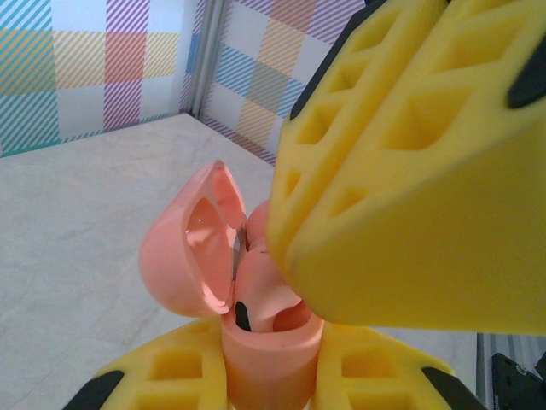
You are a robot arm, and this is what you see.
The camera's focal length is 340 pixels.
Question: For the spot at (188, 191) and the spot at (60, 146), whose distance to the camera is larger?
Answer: the spot at (60, 146)

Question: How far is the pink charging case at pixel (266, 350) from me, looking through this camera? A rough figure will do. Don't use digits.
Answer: two inches

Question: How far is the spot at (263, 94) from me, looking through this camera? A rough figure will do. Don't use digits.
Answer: thirty inches

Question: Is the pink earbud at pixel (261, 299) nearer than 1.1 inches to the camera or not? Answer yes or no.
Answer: no

